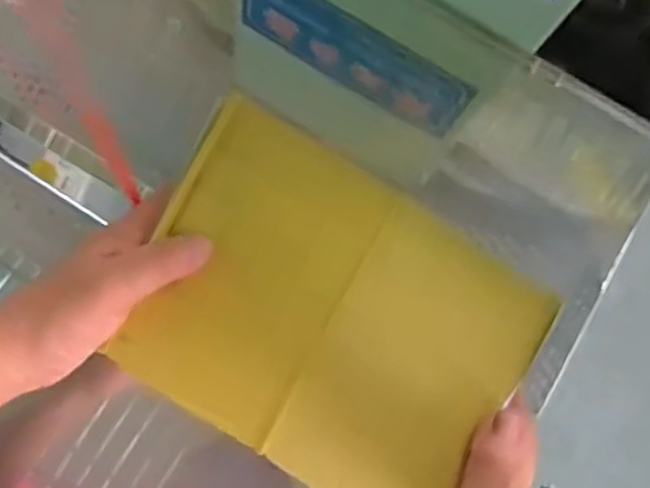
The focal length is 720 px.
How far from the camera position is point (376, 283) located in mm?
394

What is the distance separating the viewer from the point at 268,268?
1.275 ft

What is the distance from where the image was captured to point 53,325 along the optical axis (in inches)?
13.69

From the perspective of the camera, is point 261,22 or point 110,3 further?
point 110,3

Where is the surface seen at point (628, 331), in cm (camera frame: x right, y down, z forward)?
(54.6, 15.9, 134.0)

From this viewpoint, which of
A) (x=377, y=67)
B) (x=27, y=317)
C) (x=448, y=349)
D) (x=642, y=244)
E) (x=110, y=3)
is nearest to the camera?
(x=27, y=317)

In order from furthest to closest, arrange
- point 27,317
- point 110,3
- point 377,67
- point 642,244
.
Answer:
point 642,244, point 110,3, point 377,67, point 27,317

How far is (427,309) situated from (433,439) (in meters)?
0.068

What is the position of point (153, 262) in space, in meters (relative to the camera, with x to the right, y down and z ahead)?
(-0.088, 0.009, 0.365)

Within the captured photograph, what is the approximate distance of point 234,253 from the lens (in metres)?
0.388

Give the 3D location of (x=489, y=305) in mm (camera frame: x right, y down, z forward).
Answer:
(88, 34, 396)

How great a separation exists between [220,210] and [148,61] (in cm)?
88.8

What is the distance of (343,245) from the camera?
39.6 cm

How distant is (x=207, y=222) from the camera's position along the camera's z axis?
1.274 ft

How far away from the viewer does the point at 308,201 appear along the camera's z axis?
399mm

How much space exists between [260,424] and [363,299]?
86mm

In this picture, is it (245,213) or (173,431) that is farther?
(173,431)

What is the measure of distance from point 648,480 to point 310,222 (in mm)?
1149

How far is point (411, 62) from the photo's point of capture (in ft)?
2.185

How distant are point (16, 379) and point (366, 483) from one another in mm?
184

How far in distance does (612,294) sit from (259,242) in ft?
3.638

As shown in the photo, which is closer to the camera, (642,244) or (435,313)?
(435,313)

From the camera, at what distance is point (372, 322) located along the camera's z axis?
0.389 metres
